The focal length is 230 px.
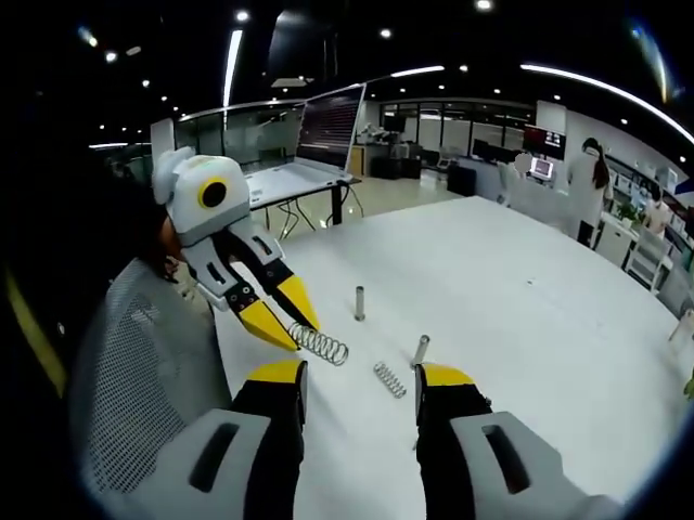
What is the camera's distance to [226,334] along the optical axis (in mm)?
311

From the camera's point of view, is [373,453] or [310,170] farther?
[310,170]

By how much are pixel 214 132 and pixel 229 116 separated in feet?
1.847

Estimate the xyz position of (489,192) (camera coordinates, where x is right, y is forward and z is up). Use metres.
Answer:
(2.576, 3.735, 1.405)

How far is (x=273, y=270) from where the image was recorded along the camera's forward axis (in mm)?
181

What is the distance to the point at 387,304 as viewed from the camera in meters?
0.376

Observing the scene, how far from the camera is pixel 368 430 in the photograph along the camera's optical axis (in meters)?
0.200

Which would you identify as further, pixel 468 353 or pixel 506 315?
pixel 506 315

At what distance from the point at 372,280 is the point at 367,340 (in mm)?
147

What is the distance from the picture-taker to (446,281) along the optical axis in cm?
43.0

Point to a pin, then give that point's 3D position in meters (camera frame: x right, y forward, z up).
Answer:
[420,350], at (0.075, 0.247, -0.099)

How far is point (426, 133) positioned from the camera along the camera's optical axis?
498.0 centimetres

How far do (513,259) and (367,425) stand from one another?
539 millimetres

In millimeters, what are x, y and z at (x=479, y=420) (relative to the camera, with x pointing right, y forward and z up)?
(39, 52, -49)

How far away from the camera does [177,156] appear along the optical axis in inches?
5.46

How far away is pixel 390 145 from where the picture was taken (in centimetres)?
466.8

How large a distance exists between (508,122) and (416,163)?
2.544m

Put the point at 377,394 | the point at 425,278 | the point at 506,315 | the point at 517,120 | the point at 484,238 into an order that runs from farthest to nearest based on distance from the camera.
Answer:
the point at 517,120
the point at 484,238
the point at 425,278
the point at 506,315
the point at 377,394
